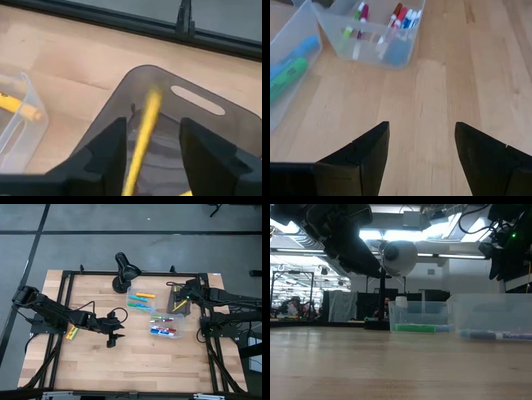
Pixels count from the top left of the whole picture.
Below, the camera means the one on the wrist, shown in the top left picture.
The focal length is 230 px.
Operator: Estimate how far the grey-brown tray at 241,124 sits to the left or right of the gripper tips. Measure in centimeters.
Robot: right: 10.3
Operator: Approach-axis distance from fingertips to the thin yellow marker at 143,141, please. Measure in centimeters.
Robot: 14.8
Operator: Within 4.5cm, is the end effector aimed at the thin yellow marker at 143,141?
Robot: no
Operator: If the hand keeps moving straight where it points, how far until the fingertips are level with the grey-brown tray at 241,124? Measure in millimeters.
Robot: 110
